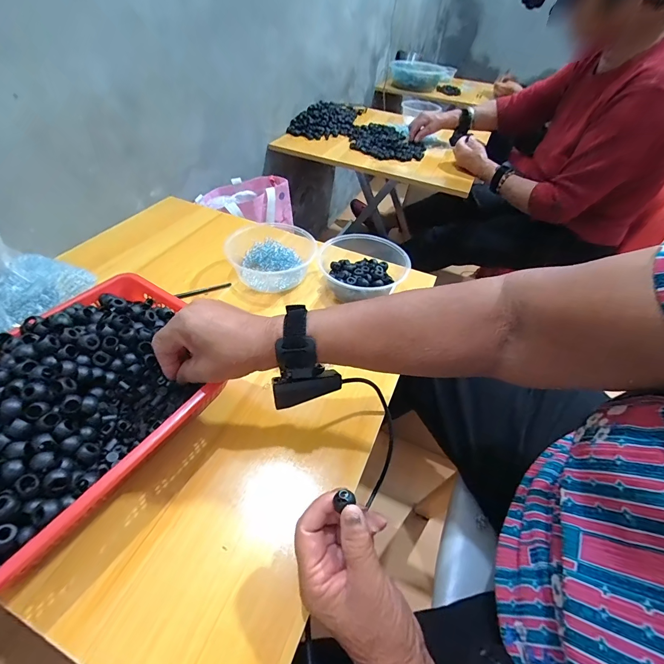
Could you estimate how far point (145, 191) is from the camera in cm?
68.6

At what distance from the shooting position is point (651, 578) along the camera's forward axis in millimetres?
191

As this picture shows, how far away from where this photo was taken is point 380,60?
4.880ft

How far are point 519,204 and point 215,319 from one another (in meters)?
0.914

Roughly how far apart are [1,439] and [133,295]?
0.207 m

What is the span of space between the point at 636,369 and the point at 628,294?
54mm

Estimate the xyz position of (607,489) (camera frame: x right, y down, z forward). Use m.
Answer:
(0.181, 0.104, 0.222)

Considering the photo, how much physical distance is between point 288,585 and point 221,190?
2.665 feet

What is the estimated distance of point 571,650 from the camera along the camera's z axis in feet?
0.672

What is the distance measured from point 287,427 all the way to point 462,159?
3.050 feet

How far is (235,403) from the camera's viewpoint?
40.0cm

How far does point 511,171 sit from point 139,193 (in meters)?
0.886

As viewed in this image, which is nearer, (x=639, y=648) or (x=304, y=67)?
(x=639, y=648)

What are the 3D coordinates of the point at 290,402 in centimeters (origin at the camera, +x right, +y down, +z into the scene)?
(-4.2, 7.1, 34.1)

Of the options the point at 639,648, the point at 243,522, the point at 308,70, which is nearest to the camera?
the point at 639,648

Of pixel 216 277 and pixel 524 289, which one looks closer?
pixel 524 289

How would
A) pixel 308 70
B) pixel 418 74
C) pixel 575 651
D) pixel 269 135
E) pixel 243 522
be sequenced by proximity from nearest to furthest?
pixel 575 651 < pixel 243 522 < pixel 269 135 < pixel 308 70 < pixel 418 74

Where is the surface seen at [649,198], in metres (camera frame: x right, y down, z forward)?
(0.781, -0.329, 0.830)

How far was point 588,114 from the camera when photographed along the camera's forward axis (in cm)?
75.5

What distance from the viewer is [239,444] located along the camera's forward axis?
0.367 m

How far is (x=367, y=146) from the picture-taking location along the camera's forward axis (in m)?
1.011

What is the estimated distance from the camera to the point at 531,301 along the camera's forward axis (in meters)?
0.253

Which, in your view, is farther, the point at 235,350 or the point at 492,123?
the point at 492,123
